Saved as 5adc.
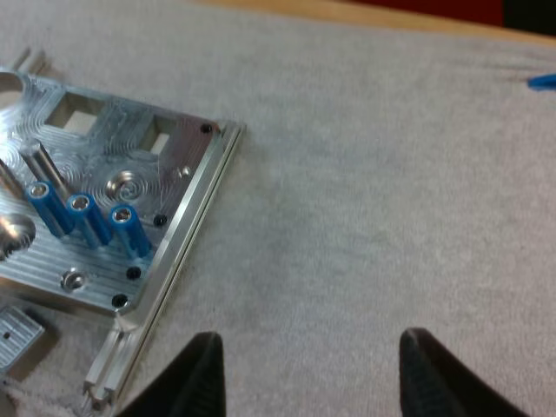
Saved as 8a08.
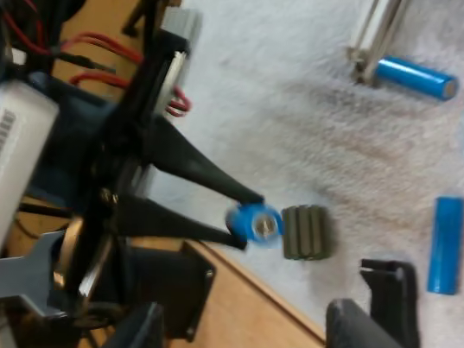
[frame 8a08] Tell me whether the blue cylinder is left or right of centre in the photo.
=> right
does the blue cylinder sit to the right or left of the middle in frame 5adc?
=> left
